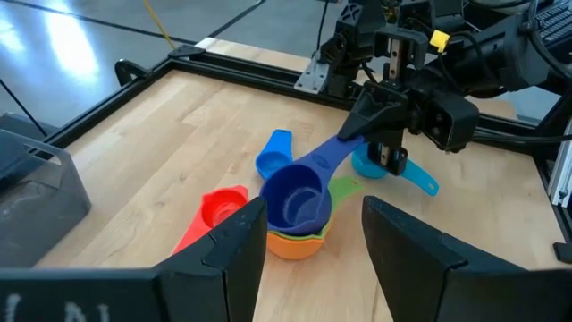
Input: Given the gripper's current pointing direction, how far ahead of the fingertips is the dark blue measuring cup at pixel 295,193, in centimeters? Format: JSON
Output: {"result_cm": 19.7}
